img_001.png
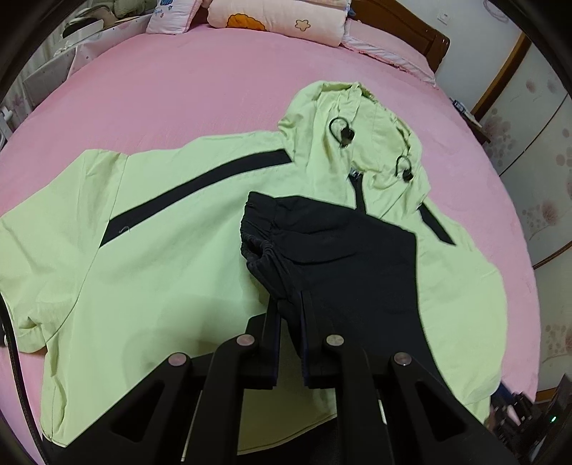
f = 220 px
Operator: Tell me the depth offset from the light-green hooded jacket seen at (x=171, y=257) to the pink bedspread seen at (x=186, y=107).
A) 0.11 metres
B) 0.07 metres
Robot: A)
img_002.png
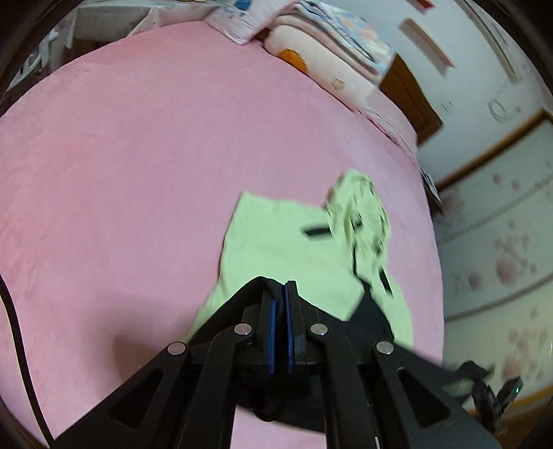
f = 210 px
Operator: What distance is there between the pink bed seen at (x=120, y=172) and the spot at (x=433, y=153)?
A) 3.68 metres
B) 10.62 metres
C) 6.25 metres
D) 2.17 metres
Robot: D)
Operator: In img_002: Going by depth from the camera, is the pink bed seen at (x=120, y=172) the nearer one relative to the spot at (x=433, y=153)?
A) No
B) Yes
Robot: B)
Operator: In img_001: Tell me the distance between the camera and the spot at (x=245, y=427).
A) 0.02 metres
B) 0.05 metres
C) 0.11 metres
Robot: C)
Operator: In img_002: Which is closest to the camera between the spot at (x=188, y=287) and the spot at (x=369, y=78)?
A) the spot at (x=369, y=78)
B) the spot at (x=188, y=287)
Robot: B)
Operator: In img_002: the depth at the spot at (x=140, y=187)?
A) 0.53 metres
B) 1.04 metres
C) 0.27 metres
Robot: C)
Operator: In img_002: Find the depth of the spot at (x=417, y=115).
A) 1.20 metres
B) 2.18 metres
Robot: A)
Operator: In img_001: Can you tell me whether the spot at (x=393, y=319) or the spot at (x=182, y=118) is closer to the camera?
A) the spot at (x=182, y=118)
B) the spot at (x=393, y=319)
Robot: B)
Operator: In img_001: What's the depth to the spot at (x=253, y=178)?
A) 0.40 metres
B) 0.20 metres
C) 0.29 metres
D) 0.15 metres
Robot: B)
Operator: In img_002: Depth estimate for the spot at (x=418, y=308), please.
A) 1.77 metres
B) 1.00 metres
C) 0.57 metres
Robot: C)
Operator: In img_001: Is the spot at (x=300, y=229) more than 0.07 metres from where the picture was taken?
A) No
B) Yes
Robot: B)
